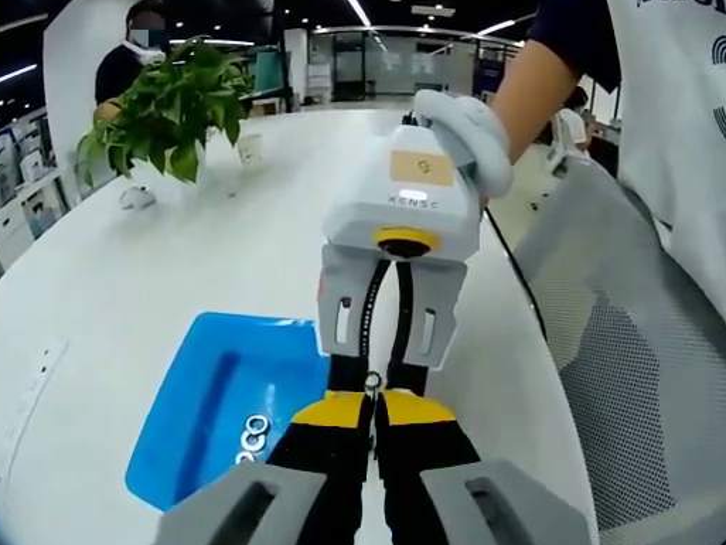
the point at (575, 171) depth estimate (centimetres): 28.5
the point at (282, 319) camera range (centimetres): 22.8
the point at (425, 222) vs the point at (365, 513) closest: point at (425, 222)
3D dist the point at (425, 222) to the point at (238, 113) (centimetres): 56.2
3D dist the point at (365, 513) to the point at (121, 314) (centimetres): 36.1
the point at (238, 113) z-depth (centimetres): 50.5
